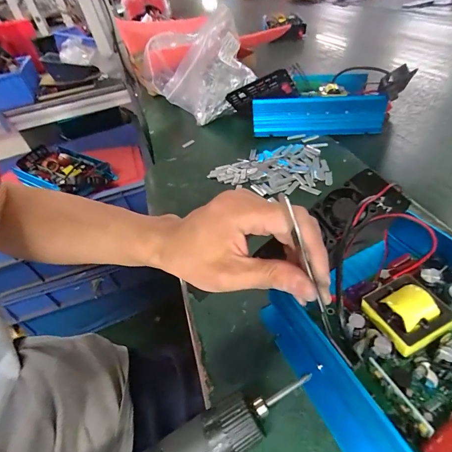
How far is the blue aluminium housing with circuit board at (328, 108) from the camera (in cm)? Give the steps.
Edge pixels: (250, 106), (388, 102)
Real span ≈ 25.0 cm
Span in the image = √((388 - 250)² + (106 - 102)²) = 138 px
Focal length ≈ 300 px
Depth = focal length · real span / span in the image = 300 · 25.0 / 138 = 54.3 cm
